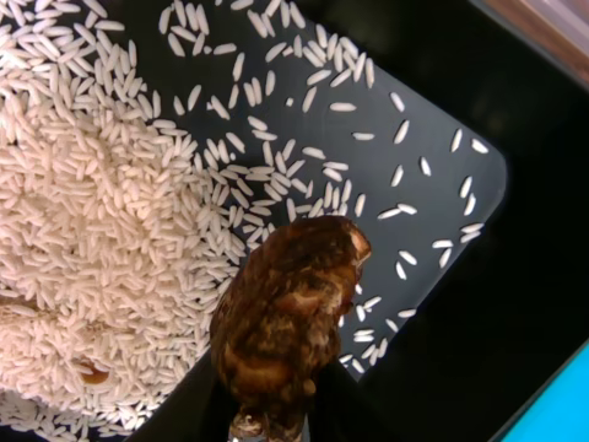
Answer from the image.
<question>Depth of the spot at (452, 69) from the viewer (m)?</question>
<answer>About 0.098 m.</answer>
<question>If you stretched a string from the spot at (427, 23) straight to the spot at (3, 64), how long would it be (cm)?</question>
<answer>I get 10.3 cm.</answer>
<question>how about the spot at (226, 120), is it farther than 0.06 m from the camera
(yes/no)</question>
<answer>yes</answer>
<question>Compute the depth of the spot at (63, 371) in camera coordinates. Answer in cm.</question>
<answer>That's 12.7 cm.</answer>
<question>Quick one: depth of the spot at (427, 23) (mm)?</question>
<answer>The depth is 86 mm.</answer>
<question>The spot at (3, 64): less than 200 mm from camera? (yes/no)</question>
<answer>yes</answer>
